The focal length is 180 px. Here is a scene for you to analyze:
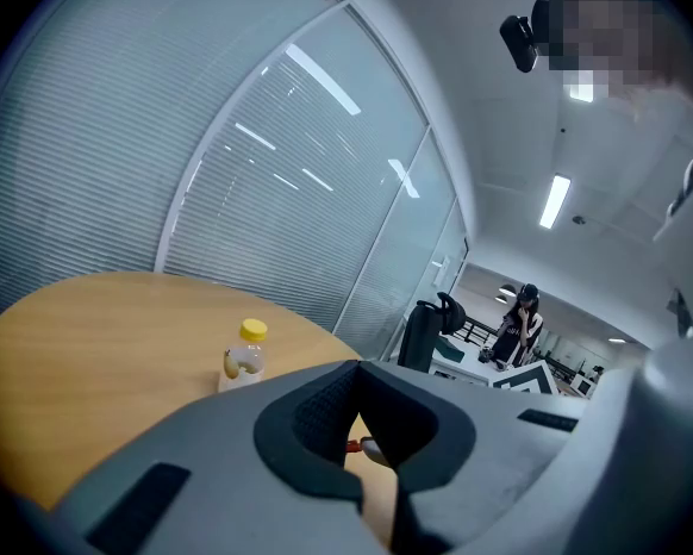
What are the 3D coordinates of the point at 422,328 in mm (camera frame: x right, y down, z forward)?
(307, 209, 684)

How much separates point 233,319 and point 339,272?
750mm

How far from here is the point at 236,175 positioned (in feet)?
1.995

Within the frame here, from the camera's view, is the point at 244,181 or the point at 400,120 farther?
the point at 400,120

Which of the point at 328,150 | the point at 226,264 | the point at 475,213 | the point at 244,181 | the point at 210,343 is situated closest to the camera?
the point at 210,343

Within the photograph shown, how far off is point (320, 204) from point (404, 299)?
1533 millimetres

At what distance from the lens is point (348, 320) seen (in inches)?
57.42

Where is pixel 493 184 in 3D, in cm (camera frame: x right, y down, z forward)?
(279.8, -180.7, 257.7)

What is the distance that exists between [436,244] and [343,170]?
1.668 m

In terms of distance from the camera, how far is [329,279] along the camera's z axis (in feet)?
3.792

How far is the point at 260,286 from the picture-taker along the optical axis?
2.843ft

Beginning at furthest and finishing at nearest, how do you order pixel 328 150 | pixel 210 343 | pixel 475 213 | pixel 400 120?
pixel 475 213
pixel 400 120
pixel 328 150
pixel 210 343

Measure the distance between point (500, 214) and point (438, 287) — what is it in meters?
2.607

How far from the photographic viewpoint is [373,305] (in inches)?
63.80

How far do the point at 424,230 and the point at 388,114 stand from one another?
1.154 m

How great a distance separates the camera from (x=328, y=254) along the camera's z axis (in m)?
1.071

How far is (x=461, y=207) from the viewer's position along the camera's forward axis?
2226 mm

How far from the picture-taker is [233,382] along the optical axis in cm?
24.2

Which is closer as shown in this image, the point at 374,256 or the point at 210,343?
the point at 210,343

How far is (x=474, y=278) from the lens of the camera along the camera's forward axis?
3.992m

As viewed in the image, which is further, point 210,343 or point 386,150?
point 386,150

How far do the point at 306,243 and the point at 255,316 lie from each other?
0.472 m

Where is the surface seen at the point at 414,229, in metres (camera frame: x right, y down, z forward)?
(0.651, -0.463, 1.608)
